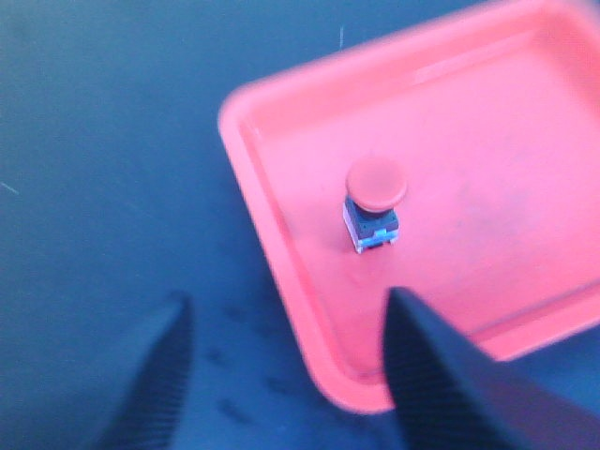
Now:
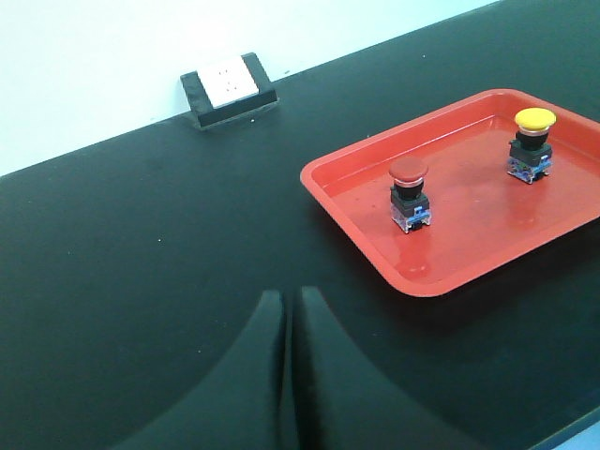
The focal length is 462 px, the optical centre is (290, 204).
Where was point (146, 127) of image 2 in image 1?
out of view
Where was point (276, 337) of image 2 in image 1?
on the gripper
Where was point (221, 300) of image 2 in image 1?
[80, 322]
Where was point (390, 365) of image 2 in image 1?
out of view
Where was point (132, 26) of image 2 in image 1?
out of view
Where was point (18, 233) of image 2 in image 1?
out of view
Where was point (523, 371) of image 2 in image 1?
out of view
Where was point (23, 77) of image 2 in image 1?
out of view
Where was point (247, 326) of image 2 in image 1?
on the gripper
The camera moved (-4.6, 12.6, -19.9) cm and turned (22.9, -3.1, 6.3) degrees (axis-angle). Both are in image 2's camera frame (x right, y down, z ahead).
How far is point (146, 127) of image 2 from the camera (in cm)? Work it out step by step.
Same point in image 1: out of view, so can't triangulate
Depth by eye ≈ 85.1 cm
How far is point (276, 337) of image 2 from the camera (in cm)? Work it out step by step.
Same point in image 1: it moves with the camera, so can't triangulate
Depth by eye ≈ 9.0 cm
